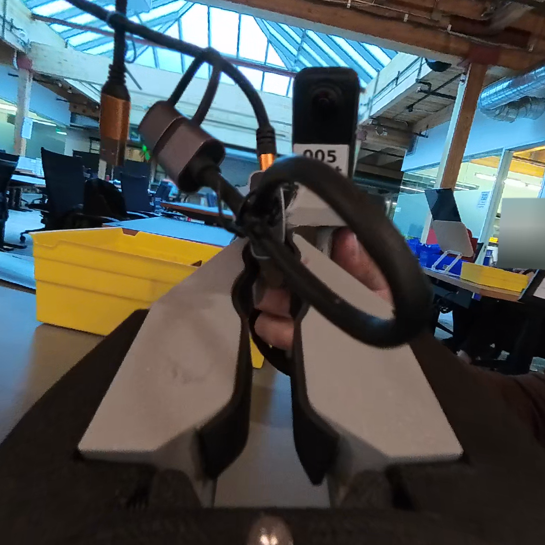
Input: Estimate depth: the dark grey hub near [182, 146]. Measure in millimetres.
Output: 112 millimetres.
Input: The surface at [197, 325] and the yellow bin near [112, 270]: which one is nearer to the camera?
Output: The surface at [197, 325].
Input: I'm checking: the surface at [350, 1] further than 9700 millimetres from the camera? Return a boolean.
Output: False
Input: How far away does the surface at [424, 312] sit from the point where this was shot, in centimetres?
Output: 5.8 centimetres.
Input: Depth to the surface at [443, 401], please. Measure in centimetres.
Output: 7.3 centimetres.
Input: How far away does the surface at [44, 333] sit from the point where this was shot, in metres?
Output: 0.427 metres.
